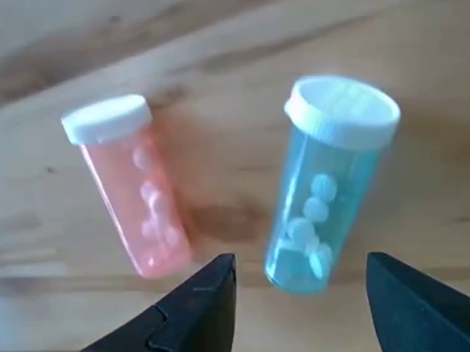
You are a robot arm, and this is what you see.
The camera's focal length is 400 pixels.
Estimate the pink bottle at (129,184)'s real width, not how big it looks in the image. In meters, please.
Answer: 0.025 m
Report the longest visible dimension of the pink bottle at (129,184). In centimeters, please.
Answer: 6.8 cm
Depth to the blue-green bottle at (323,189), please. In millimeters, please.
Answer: 107 mm
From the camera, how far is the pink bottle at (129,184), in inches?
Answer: 5.6 in
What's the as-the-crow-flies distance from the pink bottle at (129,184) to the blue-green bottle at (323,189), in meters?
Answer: 0.072 m
